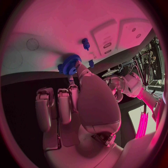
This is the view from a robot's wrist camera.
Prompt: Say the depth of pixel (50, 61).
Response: The distance from the camera to pixel (50, 61) comes out to 10.1 cm.

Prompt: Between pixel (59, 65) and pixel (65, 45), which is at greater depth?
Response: Of pixel (59, 65) and pixel (65, 45), the more remote from the camera is pixel (59, 65).

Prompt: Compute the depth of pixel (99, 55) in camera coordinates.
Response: The estimated depth of pixel (99, 55) from the camera is 16.1 cm.

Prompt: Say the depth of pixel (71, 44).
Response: Pixel (71, 44) is at a depth of 8.5 cm.

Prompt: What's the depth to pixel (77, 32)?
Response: Pixel (77, 32) sits 6.2 cm from the camera.

